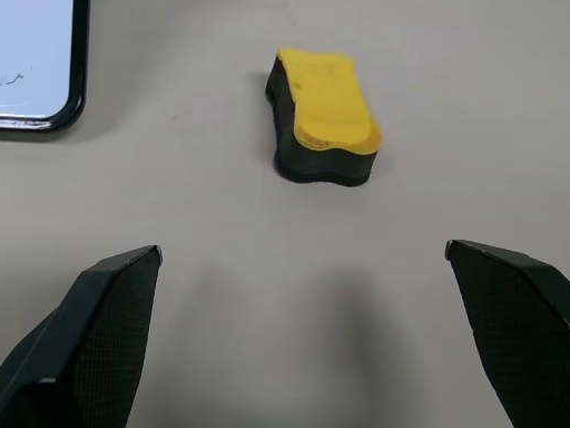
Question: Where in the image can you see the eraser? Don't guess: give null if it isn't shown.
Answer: (322, 105)

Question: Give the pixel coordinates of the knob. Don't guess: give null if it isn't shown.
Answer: null

